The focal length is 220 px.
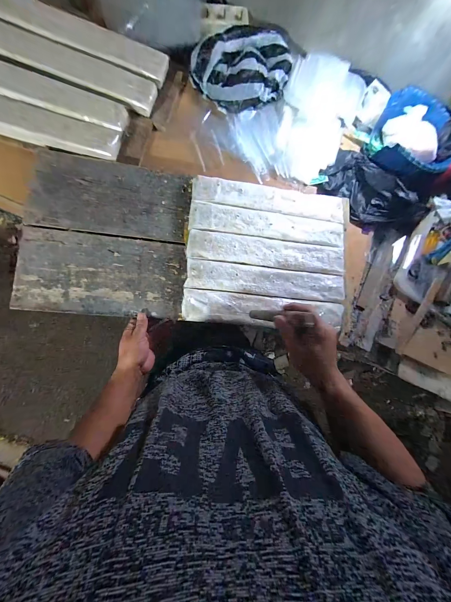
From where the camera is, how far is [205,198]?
0.50m

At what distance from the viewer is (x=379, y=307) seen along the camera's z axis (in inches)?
23.60

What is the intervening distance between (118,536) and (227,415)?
0.16 meters

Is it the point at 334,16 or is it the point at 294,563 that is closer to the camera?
the point at 294,563

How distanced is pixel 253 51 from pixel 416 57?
408 mm

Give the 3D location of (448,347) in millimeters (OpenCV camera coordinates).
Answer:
(609, 126, 613)

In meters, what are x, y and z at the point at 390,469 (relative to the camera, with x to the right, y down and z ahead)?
(0.234, 0.238, 0.318)

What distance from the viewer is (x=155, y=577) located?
5.52 inches

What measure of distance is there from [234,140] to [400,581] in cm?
75.9

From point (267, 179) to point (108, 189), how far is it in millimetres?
394

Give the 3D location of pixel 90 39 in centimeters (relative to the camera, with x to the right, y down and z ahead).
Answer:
(-30.3, -58.6, 50.3)

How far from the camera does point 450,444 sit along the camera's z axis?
138.0 cm

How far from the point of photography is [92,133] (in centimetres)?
49.5

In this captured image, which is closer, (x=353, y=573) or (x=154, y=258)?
(x=353, y=573)

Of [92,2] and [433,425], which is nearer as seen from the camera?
[92,2]

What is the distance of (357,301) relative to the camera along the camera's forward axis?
0.62 m

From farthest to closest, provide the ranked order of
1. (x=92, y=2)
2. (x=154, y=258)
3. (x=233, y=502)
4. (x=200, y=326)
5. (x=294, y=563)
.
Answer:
1. (x=92, y=2)
2. (x=200, y=326)
3. (x=154, y=258)
4. (x=233, y=502)
5. (x=294, y=563)

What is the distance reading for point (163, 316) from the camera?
19.58 inches

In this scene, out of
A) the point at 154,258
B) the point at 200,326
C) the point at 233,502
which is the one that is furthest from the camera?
the point at 200,326

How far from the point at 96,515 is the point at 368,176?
2.683ft

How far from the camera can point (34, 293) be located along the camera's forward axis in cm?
46.0

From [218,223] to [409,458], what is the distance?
0.52 m

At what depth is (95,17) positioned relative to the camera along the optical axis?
0.63 metres
